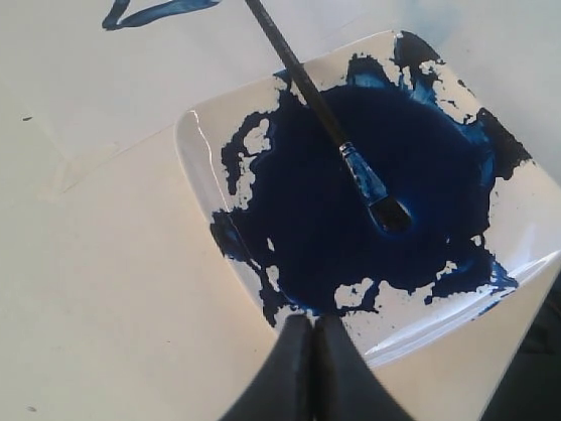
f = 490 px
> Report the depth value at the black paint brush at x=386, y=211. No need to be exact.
From where the picture was taken, the black paint brush at x=386, y=211 is about 361 millimetres away.
